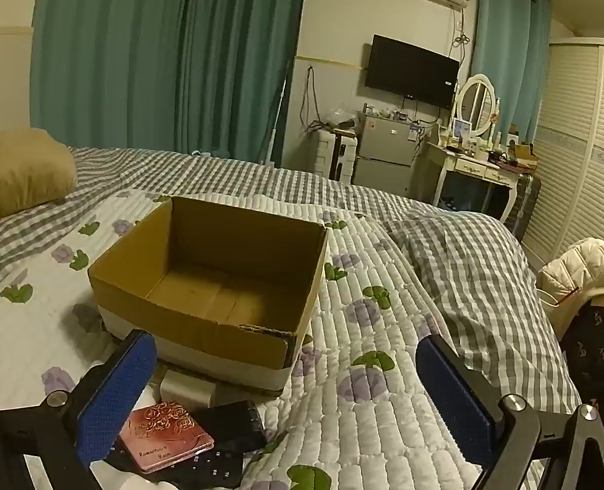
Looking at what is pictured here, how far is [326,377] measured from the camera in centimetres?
30.5

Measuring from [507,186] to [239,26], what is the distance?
2.425 meters

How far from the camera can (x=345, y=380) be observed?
0.266 meters

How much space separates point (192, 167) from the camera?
0.745 m

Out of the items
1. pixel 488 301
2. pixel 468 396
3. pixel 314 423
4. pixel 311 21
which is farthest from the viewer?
pixel 311 21

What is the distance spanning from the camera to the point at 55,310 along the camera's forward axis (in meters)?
0.266

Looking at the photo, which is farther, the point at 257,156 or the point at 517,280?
the point at 257,156

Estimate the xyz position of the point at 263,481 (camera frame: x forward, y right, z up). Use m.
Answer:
(0.161, -0.023, -0.156)

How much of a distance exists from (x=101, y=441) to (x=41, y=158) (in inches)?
18.44

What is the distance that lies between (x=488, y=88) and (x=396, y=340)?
8.546ft

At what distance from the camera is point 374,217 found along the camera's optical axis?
2.198 ft

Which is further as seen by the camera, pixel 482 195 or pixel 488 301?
pixel 482 195

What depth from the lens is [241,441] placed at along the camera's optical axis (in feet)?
0.753

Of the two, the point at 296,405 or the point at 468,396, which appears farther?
the point at 296,405

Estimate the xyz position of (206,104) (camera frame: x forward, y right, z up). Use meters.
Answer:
(2.260, -0.766, 1.138)

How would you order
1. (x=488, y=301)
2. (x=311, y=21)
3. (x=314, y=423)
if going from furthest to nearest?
(x=311, y=21), (x=488, y=301), (x=314, y=423)

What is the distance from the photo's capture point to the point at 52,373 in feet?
0.692

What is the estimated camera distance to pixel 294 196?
68.3cm

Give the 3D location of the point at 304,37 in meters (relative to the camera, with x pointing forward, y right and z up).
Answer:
(2.015, 0.035, 1.592)

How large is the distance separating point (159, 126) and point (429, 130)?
2082 millimetres

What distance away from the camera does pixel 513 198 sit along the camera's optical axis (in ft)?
6.707

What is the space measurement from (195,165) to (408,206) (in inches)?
21.97

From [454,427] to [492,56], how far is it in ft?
9.564
